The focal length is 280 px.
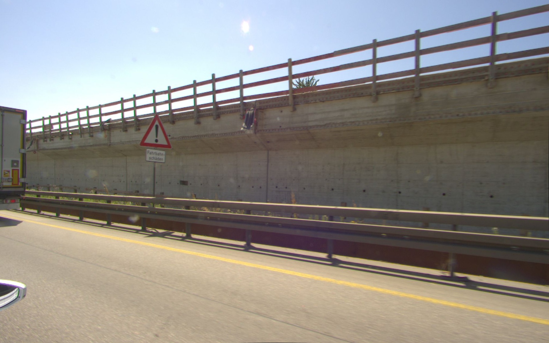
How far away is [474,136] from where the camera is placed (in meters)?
7.59

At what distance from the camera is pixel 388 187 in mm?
9082

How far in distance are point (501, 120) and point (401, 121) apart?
2.24m

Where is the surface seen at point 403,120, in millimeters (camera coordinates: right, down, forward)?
(3608, -1505, 7851)

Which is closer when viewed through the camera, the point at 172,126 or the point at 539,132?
the point at 539,132

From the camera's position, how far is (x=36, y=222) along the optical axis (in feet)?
31.5

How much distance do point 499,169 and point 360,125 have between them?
384 centimetres

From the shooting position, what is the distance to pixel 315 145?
1005 centimetres

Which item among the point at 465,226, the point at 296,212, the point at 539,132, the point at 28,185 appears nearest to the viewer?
the point at 465,226

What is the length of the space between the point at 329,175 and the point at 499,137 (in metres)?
4.86

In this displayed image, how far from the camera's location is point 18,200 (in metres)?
10.1

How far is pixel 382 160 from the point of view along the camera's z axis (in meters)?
9.16

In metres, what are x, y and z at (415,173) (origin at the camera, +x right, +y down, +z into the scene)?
(4.34, -0.09, 8.67)

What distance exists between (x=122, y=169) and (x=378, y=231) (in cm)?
1500

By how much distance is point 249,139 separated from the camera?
10951mm

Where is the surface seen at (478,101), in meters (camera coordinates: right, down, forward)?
(5.06, -1.80, 6.96)

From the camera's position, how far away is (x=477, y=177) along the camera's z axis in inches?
310

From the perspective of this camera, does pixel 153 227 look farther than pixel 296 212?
Yes

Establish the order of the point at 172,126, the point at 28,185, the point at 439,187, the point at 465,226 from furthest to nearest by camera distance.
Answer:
the point at 172,126 > the point at 28,185 > the point at 439,187 > the point at 465,226

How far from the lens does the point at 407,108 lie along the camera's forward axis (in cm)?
777

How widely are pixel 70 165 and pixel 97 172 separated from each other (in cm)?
397

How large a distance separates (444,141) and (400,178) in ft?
5.25

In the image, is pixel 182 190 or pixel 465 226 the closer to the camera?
pixel 465 226
